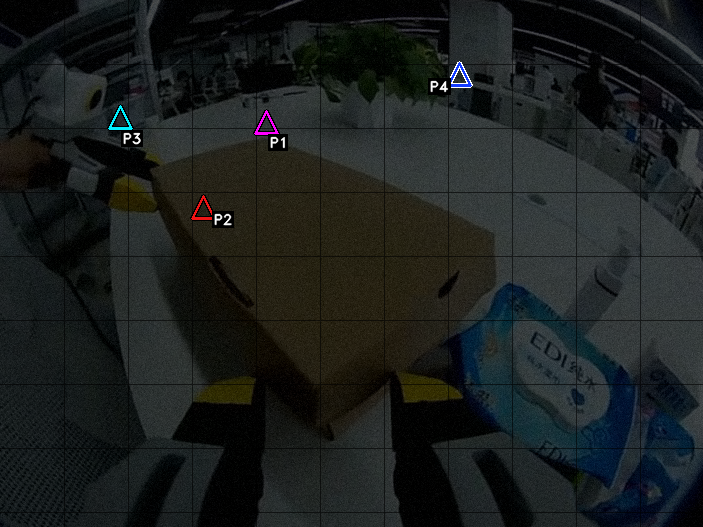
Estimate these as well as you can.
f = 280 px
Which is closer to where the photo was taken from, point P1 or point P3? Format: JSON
{"answer": "point P1"}
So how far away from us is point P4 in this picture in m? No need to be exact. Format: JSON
{"answer_m": 4.0}
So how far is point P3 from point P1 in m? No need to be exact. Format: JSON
{"answer_m": 1.7}
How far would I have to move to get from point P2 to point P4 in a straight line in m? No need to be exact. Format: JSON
{"answer_m": 5.7}
